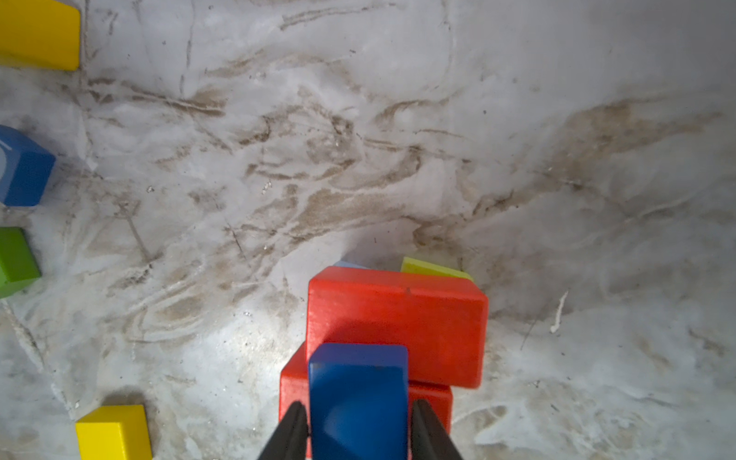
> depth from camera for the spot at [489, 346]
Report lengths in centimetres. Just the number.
14.3
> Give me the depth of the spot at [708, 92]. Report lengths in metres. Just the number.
0.129
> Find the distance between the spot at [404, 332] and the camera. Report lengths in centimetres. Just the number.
10.2
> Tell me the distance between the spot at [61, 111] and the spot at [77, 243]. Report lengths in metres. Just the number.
0.067
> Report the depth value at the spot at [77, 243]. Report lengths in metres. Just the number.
0.167
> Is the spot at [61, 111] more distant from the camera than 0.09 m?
yes
